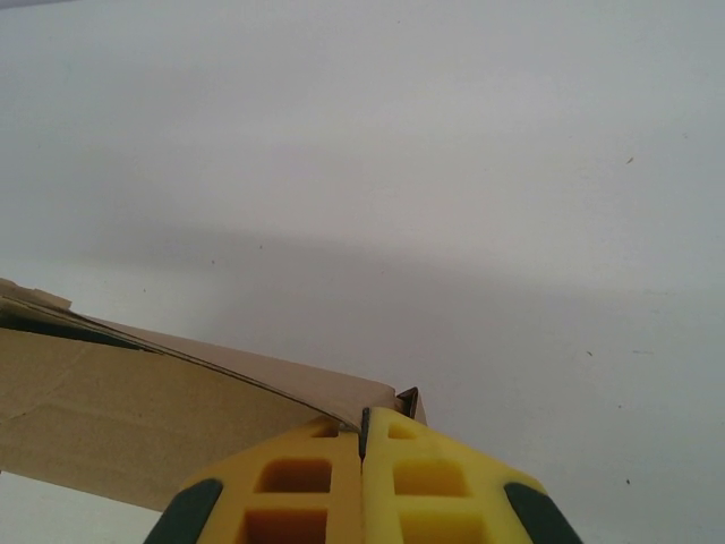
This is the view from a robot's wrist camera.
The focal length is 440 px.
Q1. In this picture, how far from the camera is point [64, 264] in cm? Number only.
A1. 31.5

Q2. Tell me how far into the scene point [421, 93] sits, measured from the camera. [cm] Number only.
A2. 32.7

Q3. Tell me how far into the scene point [96, 142] sits, measured from the camera. [cm] Number only.
A3. 38.4

